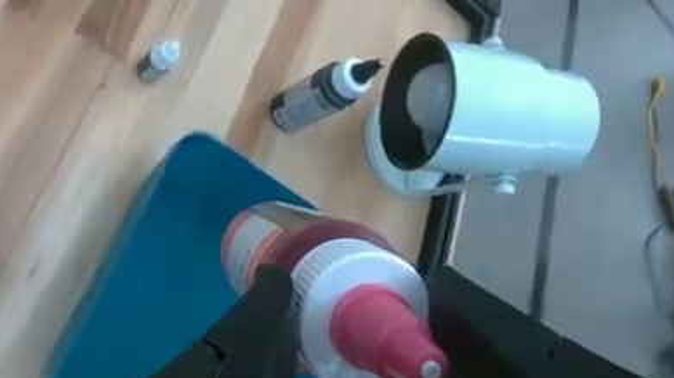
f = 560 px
[INFO] L/R offset from the jaws to the blue tray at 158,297: Left: 11.4cm.
[INFO] fingers to the blue tray forward along the gripper's pointing direction: 24.6cm.
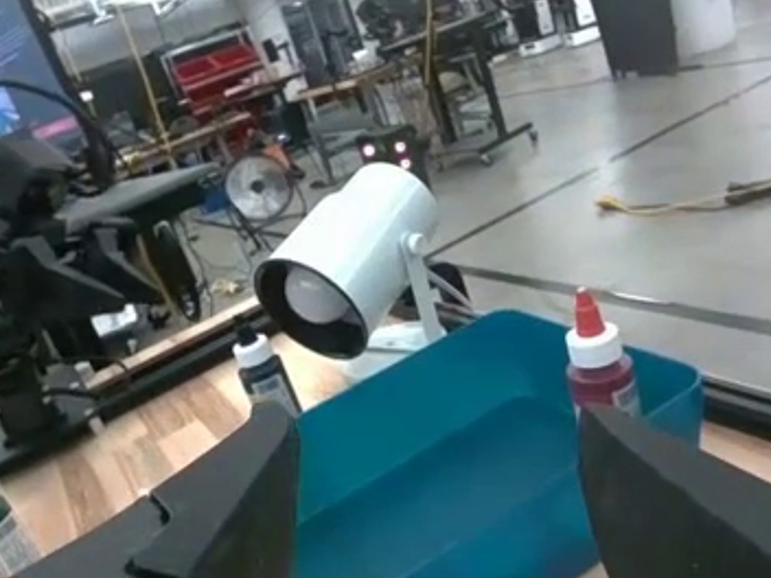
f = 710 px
[INFO] L/R offset from the jaws to the red cap: Right: 10.1cm.
[INFO] fingers to the red-capped bottle forward along the gripper's pointing direction: 24.5cm.
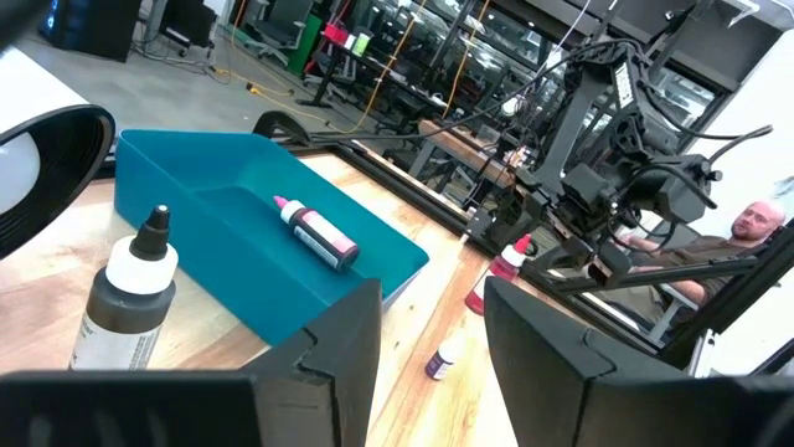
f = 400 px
[INFO] L/R offset from the jaws to the black cap: Left: 12.0cm.
[INFO] fingers to the black cap forward along the gripper's pointing direction: 6.7cm.
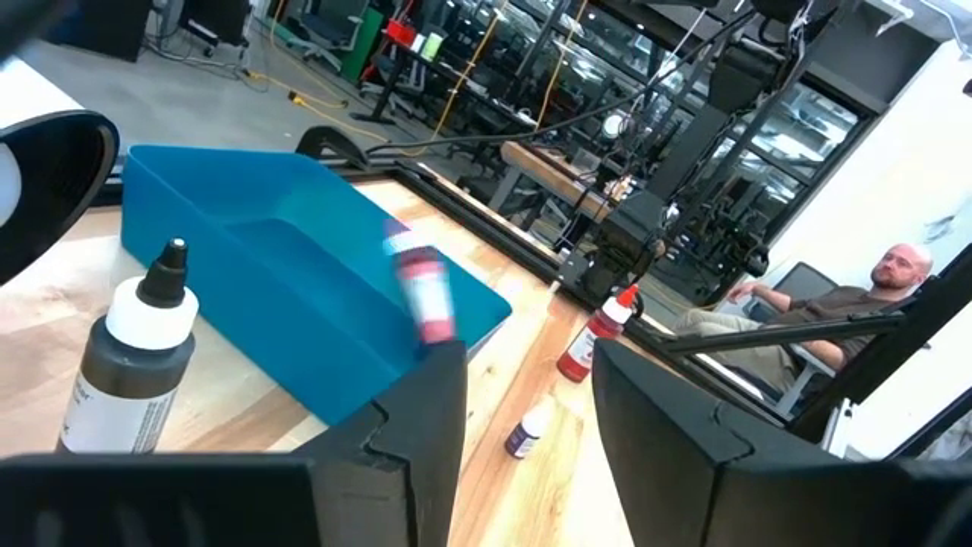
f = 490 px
[INFO] L/R offset from the jaws to the small bottle at 140,347: Left: 13.6cm.
[INFO] fingers to the small bottle at 140,347 forward along the gripper's pointing direction: 5.9cm.
